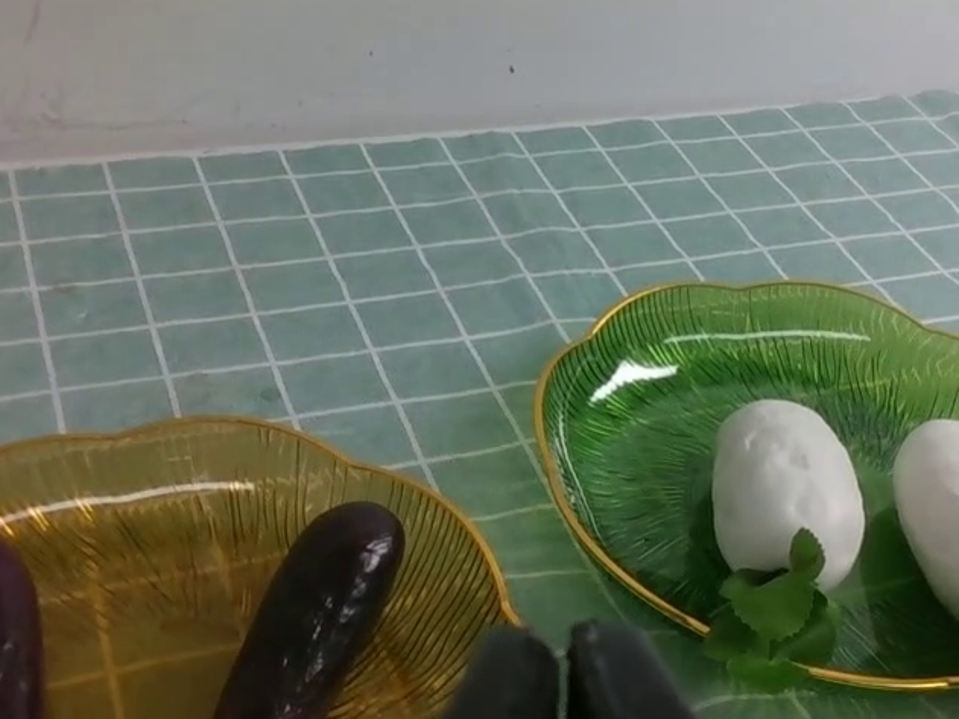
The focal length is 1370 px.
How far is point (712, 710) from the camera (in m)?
0.508
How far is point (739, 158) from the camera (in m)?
0.846
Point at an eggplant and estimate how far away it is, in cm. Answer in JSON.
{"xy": [297, 663], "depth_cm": 46.3}
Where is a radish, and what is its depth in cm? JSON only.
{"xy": [784, 487], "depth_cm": 51.8}
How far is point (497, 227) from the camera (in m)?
0.751
